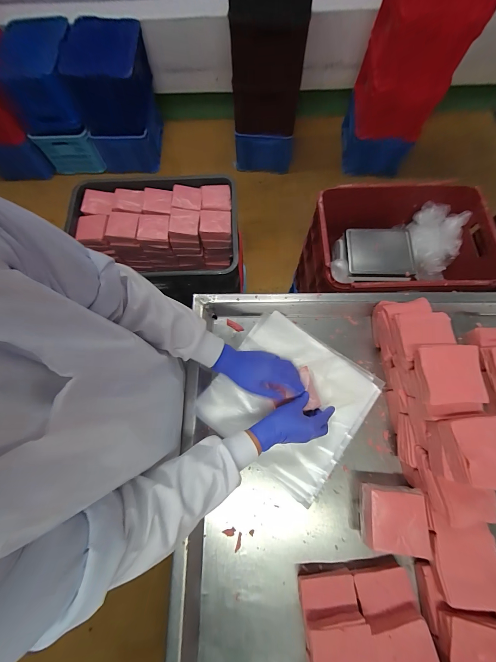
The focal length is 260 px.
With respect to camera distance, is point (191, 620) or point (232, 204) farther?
point (232, 204)

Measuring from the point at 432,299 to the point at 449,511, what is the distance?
430 mm

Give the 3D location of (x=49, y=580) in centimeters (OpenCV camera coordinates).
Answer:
(-16.3, 20.5, 21.5)

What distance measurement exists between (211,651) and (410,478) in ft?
1.471

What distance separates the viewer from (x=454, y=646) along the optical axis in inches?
14.86

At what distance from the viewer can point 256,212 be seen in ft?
6.047

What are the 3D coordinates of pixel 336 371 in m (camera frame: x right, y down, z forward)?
(0.191, 0.087, 0.568)

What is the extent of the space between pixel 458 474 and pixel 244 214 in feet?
5.945

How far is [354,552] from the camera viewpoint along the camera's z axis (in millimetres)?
468

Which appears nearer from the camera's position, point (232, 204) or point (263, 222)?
point (232, 204)

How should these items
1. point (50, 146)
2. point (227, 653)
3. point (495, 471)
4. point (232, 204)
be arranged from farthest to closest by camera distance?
point (50, 146)
point (232, 204)
point (227, 653)
point (495, 471)

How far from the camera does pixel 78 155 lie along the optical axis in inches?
72.04

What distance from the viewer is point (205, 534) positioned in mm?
482

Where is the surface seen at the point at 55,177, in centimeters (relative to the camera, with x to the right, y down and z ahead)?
(-136.0, -108.4, 185.3)

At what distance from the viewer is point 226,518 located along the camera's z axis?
49.0 cm

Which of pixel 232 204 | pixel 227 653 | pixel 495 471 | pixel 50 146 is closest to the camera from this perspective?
pixel 495 471

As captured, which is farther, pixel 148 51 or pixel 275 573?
pixel 148 51

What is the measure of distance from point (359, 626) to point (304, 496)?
0.174 metres

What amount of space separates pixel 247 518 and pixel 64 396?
42.4 cm

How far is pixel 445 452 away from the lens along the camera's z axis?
0.402 m

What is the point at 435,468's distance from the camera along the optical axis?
41.9cm

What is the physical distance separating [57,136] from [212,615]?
8.238 ft

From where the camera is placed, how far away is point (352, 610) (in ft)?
1.353
